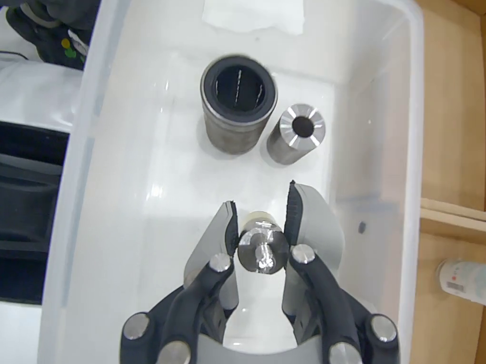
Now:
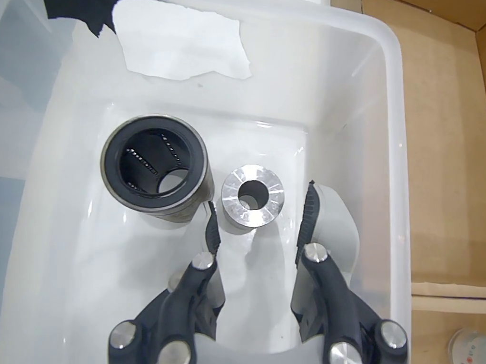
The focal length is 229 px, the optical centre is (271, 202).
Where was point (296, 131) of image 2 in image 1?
[327, 86]
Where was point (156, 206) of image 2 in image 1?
[241, 121]
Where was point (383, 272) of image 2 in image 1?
[400, 173]
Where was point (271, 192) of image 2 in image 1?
[316, 126]
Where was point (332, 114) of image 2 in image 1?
[360, 71]
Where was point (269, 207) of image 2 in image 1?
[315, 136]
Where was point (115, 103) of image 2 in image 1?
[179, 51]
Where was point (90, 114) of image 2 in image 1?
[159, 58]
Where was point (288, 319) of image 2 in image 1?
hidden
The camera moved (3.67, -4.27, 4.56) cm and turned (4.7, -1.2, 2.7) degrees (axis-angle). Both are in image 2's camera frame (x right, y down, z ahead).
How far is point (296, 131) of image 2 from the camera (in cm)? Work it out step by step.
Match in image 1: (327, 86)
Lens distortion: small
With the camera's turn undone = (327, 86) rotated by (-4.7, 1.2, -2.7) degrees = (325, 106)
Parallax in x = 325 - 296 = 29 px
Pixels from centre = 325 - 271 = 54 px
Depth = (focal length · move right - pixels from centre · move ahead) / parallax = (229 · 3.67 - 54 · 4.56) / 29 = (840.43 - 246.24) / 29 = 594.19 / 29 = 20.5 cm
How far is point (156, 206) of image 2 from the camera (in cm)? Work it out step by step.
Match in image 1: (241, 121)
Lens distortion: small
With the camera's turn undone = (241, 121) rotated by (-4.7, 1.2, -2.7) degrees = (243, 143)
Parallax in x = 243 - 156 = 87 px
Pixels from centre = 243 - 271 = -28 px
Depth = (focal length · move right - pixels from centre · move ahead) / parallax = (229 · 3.67 - (-28) · 4.56) / 87 = (840.43 - (-127.68)) / 87 = 968.11 / 87 = 11.1 cm
